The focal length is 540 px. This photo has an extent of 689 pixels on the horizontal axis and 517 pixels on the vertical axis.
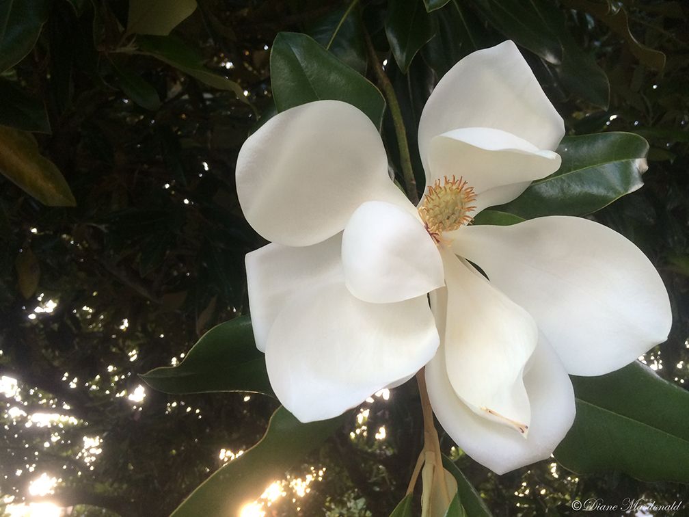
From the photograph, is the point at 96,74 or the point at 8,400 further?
the point at 8,400

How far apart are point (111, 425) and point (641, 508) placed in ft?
4.73

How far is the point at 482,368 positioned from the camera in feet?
1.09

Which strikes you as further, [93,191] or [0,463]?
[0,463]

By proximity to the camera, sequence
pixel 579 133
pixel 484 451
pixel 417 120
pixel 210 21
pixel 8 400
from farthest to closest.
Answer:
pixel 8 400 > pixel 579 133 > pixel 210 21 > pixel 417 120 > pixel 484 451

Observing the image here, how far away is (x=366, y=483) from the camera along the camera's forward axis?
164 cm

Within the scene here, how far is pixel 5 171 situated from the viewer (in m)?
0.62

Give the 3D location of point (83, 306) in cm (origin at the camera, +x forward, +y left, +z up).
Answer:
(134, 65, -12)

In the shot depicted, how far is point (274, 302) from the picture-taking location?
0.35 metres

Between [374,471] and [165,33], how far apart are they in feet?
5.09

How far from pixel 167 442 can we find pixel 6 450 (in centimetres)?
46

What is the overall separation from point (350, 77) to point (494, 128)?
0.34 ft

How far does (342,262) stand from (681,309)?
3.21 ft

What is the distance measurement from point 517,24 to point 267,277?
0.37m

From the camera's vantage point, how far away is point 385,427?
1.45 metres

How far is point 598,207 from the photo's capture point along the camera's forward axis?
1.34ft

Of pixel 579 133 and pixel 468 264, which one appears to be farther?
pixel 579 133

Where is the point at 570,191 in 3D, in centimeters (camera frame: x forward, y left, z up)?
(41, -17, 5)

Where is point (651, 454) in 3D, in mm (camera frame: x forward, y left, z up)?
(427, -242, -155)

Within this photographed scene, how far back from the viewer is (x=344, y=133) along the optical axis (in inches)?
12.8

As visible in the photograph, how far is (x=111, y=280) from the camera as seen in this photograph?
121 centimetres

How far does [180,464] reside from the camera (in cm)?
149

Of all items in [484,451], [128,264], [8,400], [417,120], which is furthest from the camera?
[8,400]
